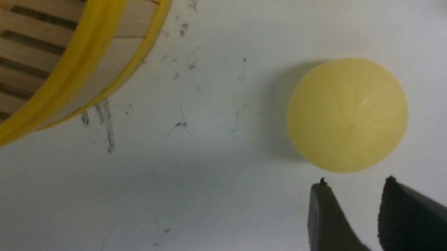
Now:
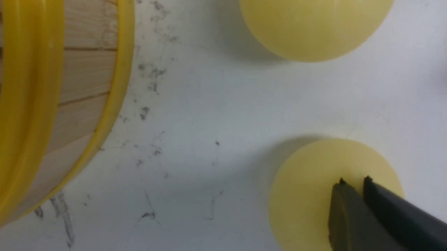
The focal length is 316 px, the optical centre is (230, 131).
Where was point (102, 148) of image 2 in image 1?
[145, 61]
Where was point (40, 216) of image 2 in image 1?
[86, 123]
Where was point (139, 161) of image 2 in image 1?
[176, 74]
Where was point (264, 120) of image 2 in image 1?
[289, 38]
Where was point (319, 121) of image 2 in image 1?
[338, 41]
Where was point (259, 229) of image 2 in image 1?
[277, 141]
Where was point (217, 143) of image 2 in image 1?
[244, 59]
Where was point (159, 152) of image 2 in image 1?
[194, 67]
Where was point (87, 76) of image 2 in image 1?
out of view
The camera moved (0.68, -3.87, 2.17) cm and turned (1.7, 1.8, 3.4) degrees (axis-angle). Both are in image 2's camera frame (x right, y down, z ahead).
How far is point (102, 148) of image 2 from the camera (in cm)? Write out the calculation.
Match in image 1: (145, 61)
Lens distortion: small
With the camera's turn undone = (145, 61) rotated by (-1.7, -1.8, -3.4) degrees = (131, 76)
Parallax in y = 76 - 148 = -72 px
Pixels from centre = 76 - 131 = -55 px
Depth = (focal length * move down - pixels from centre * move ahead) / parallax = (316 * (-3.87) - (-55) * 2.17) / (-72) = (-1222.92 - (-119.35)) / (-72) = -1103.57 / (-72) = 15.3 cm
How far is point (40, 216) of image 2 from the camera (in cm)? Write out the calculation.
Match in image 1: (86, 123)
Lens distortion: small
With the camera's turn undone = (86, 123) rotated by (-1.7, -1.8, -3.4) degrees = (74, 141)
Parallax in y = 141 - 216 = -75 px
Pixels from centre = 141 - 131 = 10 px
Depth = (focal length * move down - pixels from centre * move ahead) / parallax = (316 * (-3.87) - 10 * 2.17) / (-75) = (-1222.92 - 21.7) / (-75) = -1244.62 / (-75) = 16.6 cm
